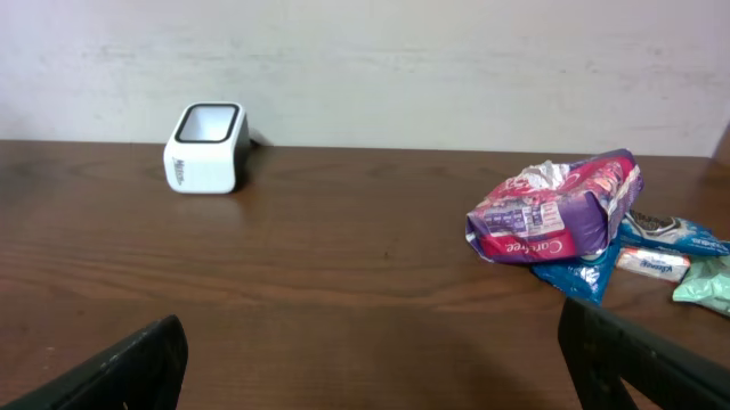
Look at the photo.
In the photo, the pale green packet at pixel (703, 289) is found to the right of the gripper.
Moving straight along its axis, the tool tip reaches the level of the pale green packet at pixel (703, 289) after 184 mm.
The blue wrapper at pixel (578, 275) lies ahead of the gripper tips, along the gripper axis, by 200 mm.
Taken left-right from the claw, the blue wrapper at pixel (578, 275) is located 192 mm right.
